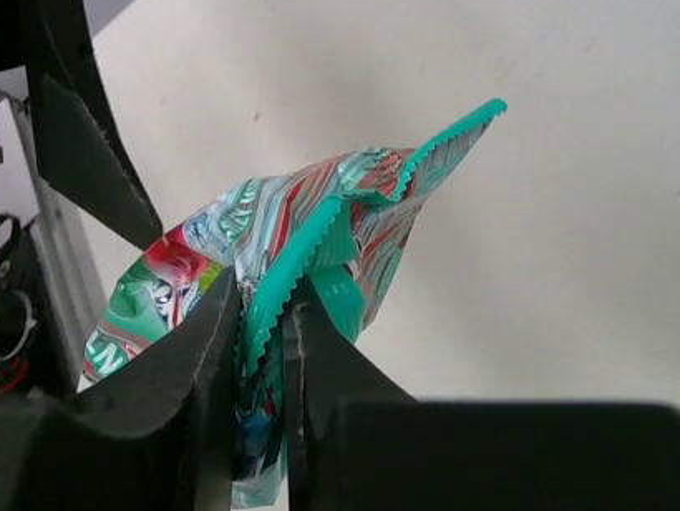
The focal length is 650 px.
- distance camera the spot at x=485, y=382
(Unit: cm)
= 42.6
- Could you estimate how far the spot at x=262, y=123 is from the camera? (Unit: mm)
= 567
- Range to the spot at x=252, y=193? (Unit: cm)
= 17.2
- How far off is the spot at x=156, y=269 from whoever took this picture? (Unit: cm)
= 18.2
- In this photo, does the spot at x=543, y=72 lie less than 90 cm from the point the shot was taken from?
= Yes
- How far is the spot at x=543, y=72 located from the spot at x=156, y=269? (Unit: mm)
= 374
